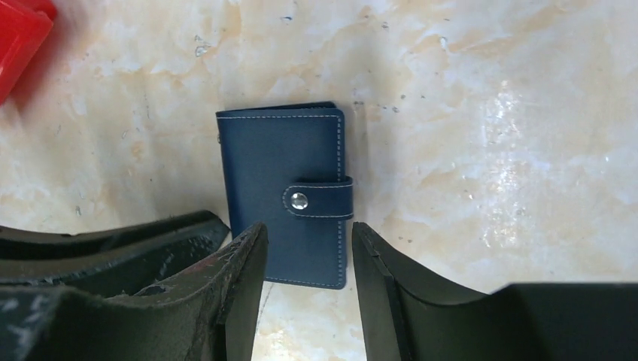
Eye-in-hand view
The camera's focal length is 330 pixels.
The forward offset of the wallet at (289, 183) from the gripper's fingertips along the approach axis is 0.039m.
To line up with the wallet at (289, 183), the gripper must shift left.
